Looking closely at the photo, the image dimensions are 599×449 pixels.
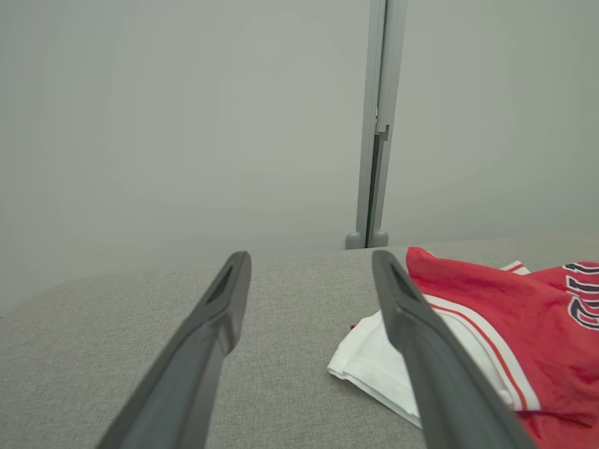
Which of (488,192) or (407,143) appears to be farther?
(488,192)

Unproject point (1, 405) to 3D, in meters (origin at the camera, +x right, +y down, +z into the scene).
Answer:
(-0.239, 0.144, 0.238)

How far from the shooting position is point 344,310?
0.317 meters

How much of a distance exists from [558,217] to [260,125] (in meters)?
0.862

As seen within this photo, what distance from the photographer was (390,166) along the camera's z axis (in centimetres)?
72.6

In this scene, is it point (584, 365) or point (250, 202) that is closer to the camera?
point (584, 365)

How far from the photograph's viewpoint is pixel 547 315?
0.222 m

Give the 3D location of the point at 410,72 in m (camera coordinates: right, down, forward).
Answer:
(0.236, -0.321, 0.642)

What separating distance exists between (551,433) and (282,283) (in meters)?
0.279

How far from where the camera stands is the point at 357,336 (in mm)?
254

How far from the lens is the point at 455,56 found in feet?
2.076

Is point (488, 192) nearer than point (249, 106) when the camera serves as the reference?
No

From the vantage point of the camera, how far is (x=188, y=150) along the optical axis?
66.9 centimetres

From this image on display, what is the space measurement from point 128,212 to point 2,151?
258mm

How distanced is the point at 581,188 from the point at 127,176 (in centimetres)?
115.5

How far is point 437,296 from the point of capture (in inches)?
10.78

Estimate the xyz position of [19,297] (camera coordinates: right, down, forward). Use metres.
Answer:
(-0.699, 0.181, 0.772)

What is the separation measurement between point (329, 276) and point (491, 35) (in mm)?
634

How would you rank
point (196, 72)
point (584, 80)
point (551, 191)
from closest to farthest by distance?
1. point (196, 72)
2. point (584, 80)
3. point (551, 191)

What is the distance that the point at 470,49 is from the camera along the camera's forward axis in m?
0.628

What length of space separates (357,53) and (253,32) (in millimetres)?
206

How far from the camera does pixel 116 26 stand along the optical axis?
0.568 meters

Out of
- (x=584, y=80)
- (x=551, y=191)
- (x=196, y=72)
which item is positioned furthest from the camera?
(x=551, y=191)
